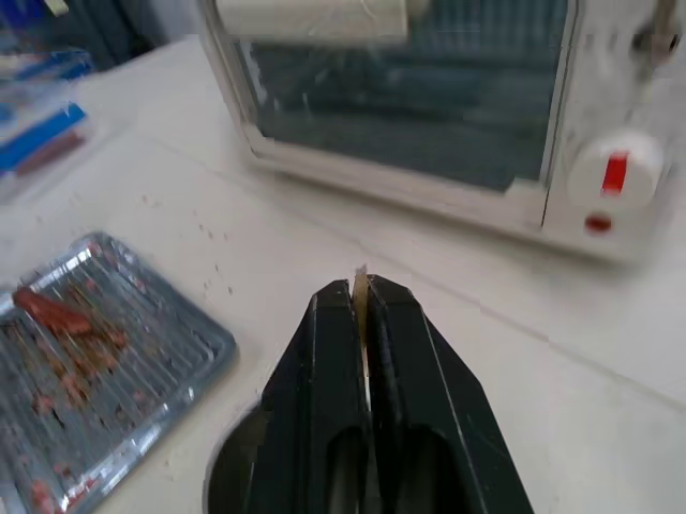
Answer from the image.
From the lens, the spot at (627, 135) is about 7.7 in away.
Out of the spot at (531, 159) and the sausage at (48, 313), the one further from the camera is the sausage at (48, 313).
Looking through the camera, the tray at (205, 345) is about 10.8 in away.
